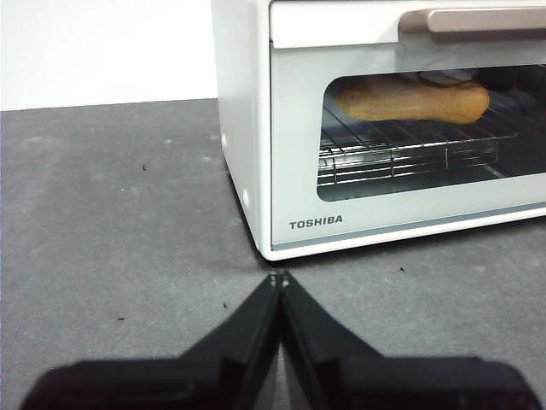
The lateral shift required before the jaws line up with the oven handle is 12.0 centimeters to the right.
Seen from the wrist camera, the oven handle sits off the gripper axis vertically, at 9.3 centimeters up.
Depth-wise, along the approach, the oven handle lies in front of the fingers by 13.8 centimeters.
